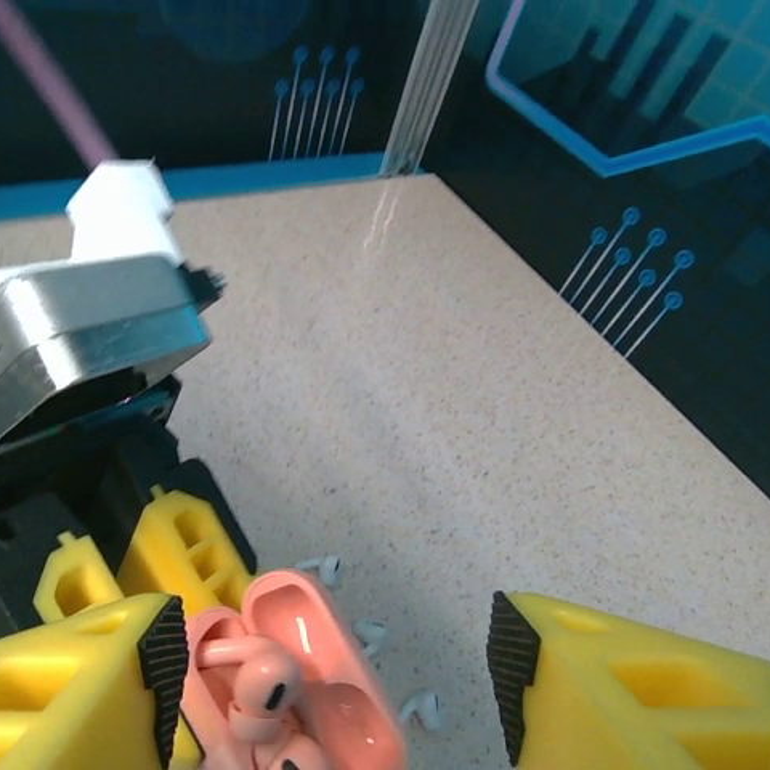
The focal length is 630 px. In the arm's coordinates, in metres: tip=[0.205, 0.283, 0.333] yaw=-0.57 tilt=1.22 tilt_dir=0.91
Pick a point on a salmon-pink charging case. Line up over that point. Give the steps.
Salmon-pink charging case: at (348, 717)
Where the gripper would land: (265, 742)
Offset right in the image: about 0.021 m
Offset up in the image: about 0.009 m
Image right, in the arm's axes = (cos(yaw), sin(yaw)) = (cos(-0.57), sin(-0.57)) = (0.842, -0.540)
Image up, in the arm's axes = (-sin(yaw), cos(yaw)) = (0.540, 0.842)
Move = offset right * image right + offset up * image up = 0.021 * (0.842, -0.540) + 0.009 * (0.540, 0.842) = (0.023, -0.004) m
Target = tip + move = (0.205, 0.283) + (0.023, -0.004) = (0.228, 0.279) m
Length of the move = sqrt(0.023^2 + (-0.004)^2) = 0.023 m
Lined up before moving (within 0.02 m)? 0.023 >= 0.02, so no
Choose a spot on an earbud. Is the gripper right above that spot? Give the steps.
Earbud: at (328, 568)
Where the gripper would land: (265, 742)
Offset right in the image: about 0.072 m
Offset up in the image: about 0.172 m
Image right, in the arm's axes = (cos(yaw), sin(yaw)) = (cos(-0.57), sin(-0.57)) = (0.842, -0.540)
Image up, in the arm's axes = (-sin(yaw), cos(yaw)) = (0.540, 0.842)
Move = offset right * image right + offset up * image up = 0.072 * (0.842, -0.540) + 0.172 * (0.540, 0.842) = (0.154, 0.106) m
Target = tip + move = (0.205, 0.283) + (0.154, 0.106) = (0.359, 0.389) m
Length of the move = sqrt(0.154^2 + 0.106^2) = 0.187 m
Lined up (within 0.02 m)? 0.187 >= 0.02, so no
